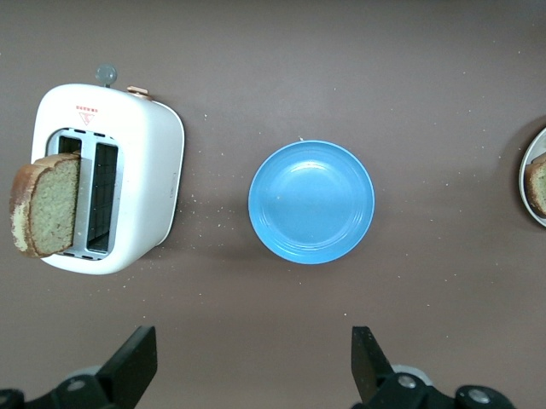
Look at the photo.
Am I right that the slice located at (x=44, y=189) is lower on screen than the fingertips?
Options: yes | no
no
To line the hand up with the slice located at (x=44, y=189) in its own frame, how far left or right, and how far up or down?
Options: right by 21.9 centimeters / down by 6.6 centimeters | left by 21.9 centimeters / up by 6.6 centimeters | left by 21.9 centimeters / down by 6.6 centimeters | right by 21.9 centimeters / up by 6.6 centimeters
left by 21.9 centimeters / up by 6.6 centimeters
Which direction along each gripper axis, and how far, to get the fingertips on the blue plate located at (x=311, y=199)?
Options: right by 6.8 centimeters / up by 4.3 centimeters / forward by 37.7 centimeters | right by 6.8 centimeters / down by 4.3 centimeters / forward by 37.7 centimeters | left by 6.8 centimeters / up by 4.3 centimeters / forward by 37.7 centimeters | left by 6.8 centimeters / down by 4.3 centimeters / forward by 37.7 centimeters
right by 6.8 centimeters / up by 4.3 centimeters / forward by 37.7 centimeters
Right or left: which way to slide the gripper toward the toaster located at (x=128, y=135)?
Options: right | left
left
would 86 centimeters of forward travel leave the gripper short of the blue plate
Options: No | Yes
No
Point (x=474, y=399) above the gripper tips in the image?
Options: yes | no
no
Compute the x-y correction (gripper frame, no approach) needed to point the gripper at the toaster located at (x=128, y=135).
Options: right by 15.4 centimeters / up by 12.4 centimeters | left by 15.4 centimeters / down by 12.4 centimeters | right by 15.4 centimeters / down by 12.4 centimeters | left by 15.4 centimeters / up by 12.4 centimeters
left by 15.4 centimeters / up by 12.4 centimeters
